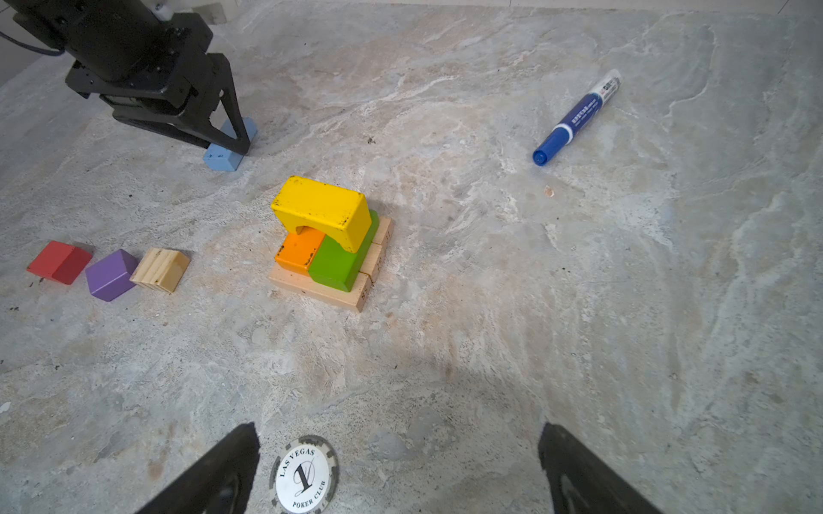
Q: From the camera's view, the space between the red cube at pixel (x=59, y=262) and the blue block at pixel (x=222, y=155) lies on which side of the blue block at pixel (x=222, y=155), right or left? Format: JSON
A: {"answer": "left"}
Q: Suppose the blue block at pixel (x=222, y=155) is pushed on its right side, camera view. Does it slide toward the red cube at pixel (x=59, y=262)? Format: JSON
A: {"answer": "yes"}
Q: Relative to the gripper in the camera image, which side does the purple cube at pixel (x=111, y=274) occupy, left or right? Format: JSON
A: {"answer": "left"}
Q: If a pan meant to centre the purple cube at pixel (x=111, y=274) went the wrong way, which edge of the view would the purple cube at pixel (x=111, y=274) drift toward, right or left? Format: JSON
A: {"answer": "left"}
Q: Sliding the camera sideways to centre the striped natural cube at pixel (x=162, y=269), which way should it move, right or left? Format: JSON
A: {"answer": "left"}
